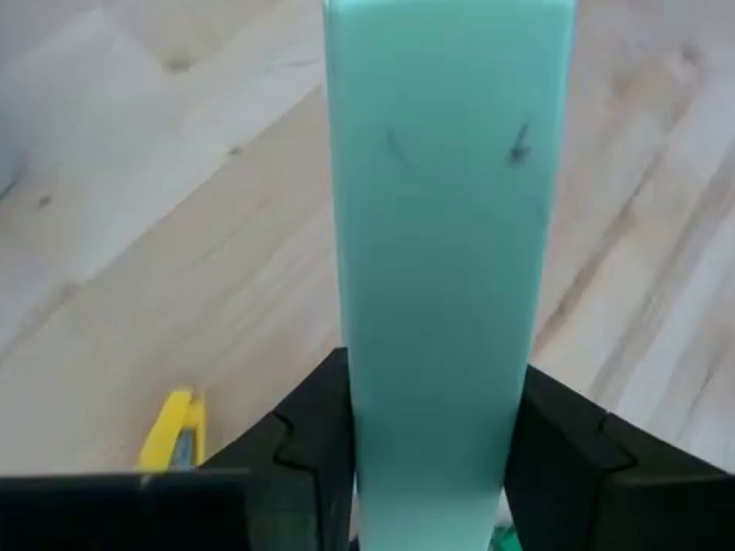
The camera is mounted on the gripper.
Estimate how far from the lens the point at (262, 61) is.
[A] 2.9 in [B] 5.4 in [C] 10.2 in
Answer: C
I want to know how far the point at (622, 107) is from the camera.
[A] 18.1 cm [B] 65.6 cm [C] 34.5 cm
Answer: C
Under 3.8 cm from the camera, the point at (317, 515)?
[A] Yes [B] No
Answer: B
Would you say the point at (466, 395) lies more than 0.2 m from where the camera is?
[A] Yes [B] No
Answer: B
